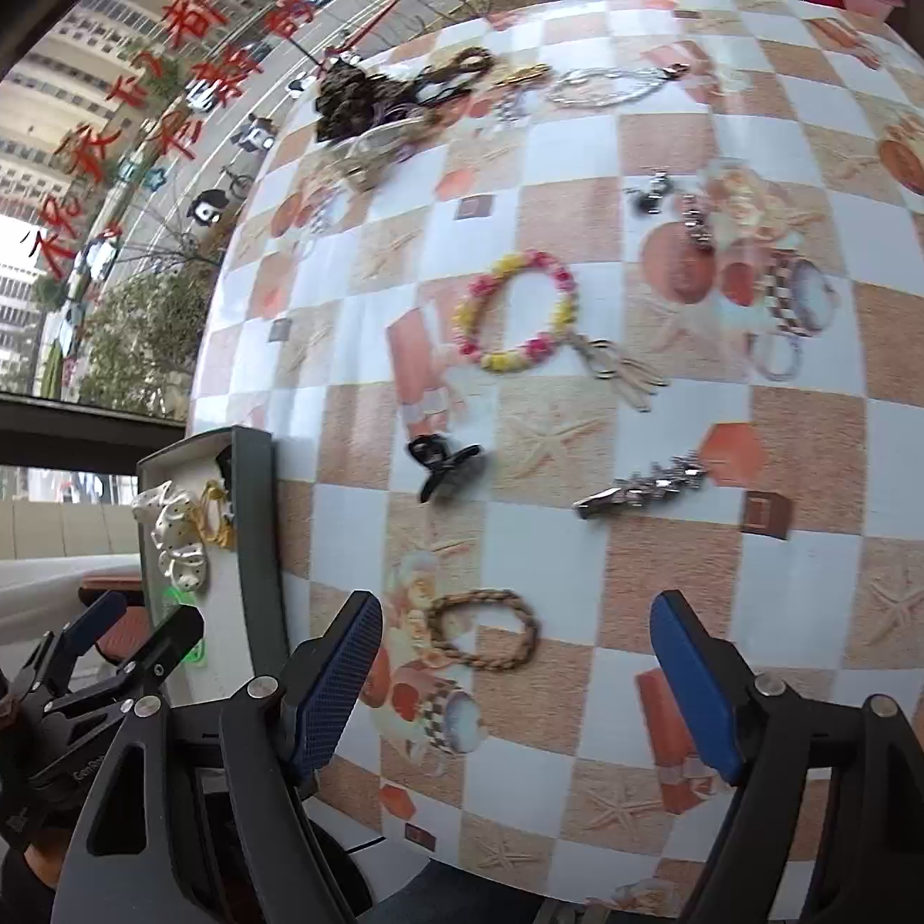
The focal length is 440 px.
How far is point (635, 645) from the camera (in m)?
0.195
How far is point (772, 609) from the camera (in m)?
0.173
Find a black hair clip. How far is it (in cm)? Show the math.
Position in the image: (433, 453)
Endpoints: (419, 436), (453, 477)
Size in pixels = √((453 − 419)² + (477 − 436)²) = 53 px
Physical size ≈ 2.7 cm
Distance = focal length × physical size / size in pixels = 440 × 2.7 / 53 = 22.4 cm
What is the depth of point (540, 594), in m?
0.214
